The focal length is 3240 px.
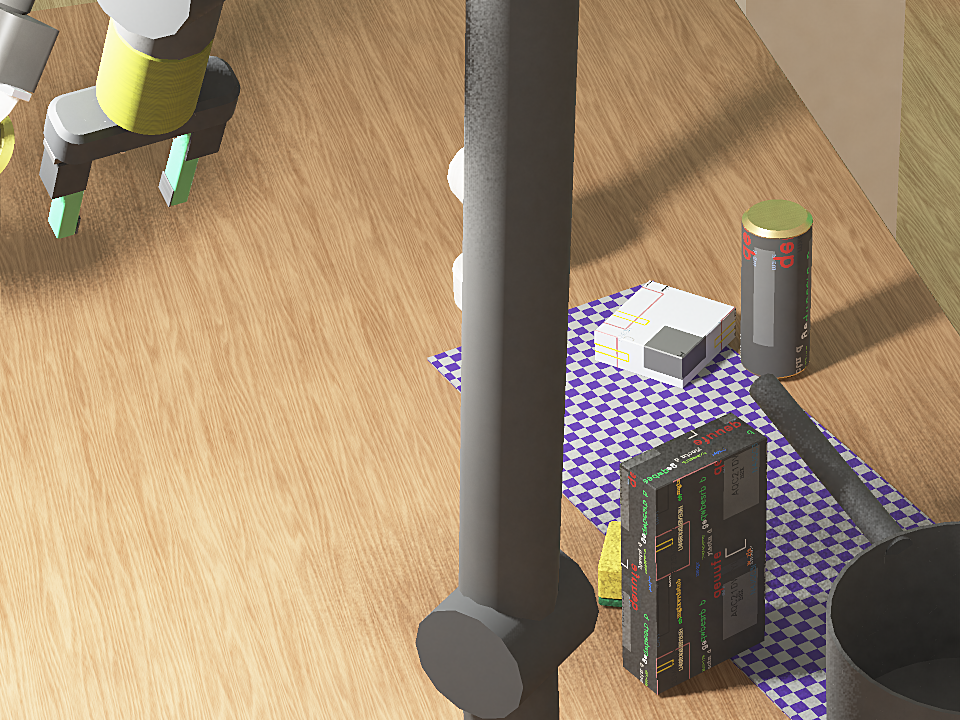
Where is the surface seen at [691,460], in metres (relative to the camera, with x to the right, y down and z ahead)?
(0.137, 0.065, 2.102)

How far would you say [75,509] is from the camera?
7.799 feet

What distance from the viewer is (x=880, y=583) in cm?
213.2

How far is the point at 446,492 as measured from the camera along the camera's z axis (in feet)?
7.800

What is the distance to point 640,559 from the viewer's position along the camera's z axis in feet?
6.974

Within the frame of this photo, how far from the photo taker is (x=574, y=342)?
253.1cm

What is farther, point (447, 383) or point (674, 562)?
point (447, 383)

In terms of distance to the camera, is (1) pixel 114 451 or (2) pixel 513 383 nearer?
(2) pixel 513 383

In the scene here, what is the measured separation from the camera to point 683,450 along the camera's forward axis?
83.13 inches

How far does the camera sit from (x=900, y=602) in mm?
2151

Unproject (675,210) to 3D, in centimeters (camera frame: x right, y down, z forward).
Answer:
(16.3, -12.4, 269.4)

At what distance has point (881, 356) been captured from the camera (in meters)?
2.503

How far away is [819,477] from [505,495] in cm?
34.6

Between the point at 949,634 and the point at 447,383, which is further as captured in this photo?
the point at 447,383

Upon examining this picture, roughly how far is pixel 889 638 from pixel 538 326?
45.7 cm

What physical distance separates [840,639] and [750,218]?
422 mm

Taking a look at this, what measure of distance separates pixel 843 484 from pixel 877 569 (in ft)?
0.216
